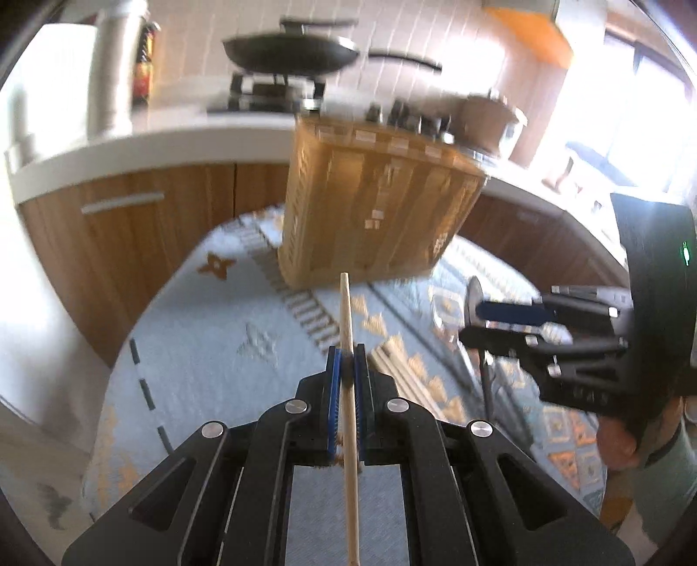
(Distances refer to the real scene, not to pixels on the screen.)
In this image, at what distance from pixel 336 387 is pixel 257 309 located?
15.4 cm

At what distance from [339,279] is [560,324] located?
203mm

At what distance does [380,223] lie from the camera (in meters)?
0.228

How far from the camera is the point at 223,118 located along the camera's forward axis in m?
0.280

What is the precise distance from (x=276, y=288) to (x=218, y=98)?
51.7cm

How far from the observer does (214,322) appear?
0.206 metres

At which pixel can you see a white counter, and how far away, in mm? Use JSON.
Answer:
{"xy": [174, 144], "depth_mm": 240}

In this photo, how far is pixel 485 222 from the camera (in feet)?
2.019

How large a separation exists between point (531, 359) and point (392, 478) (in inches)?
4.86

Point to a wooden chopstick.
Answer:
[347, 322]

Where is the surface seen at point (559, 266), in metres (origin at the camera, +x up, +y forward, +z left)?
(0.084, 0.779, -0.802)

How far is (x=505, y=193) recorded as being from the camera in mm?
536

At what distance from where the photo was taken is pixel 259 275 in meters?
0.254

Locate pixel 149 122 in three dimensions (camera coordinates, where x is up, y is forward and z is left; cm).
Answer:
(23.4, 24.4, 27.9)

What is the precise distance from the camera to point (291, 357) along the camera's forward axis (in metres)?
0.204

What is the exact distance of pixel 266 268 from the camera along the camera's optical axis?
0.263m

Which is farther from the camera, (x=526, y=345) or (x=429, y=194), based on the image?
(x=429, y=194)

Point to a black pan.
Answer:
(292, 52)

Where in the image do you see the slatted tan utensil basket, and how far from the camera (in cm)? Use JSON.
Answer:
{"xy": [375, 222], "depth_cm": 22.4}

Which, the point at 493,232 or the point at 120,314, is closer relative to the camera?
the point at 120,314

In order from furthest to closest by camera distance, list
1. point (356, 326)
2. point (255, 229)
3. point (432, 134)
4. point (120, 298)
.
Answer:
point (432, 134), point (120, 298), point (255, 229), point (356, 326)
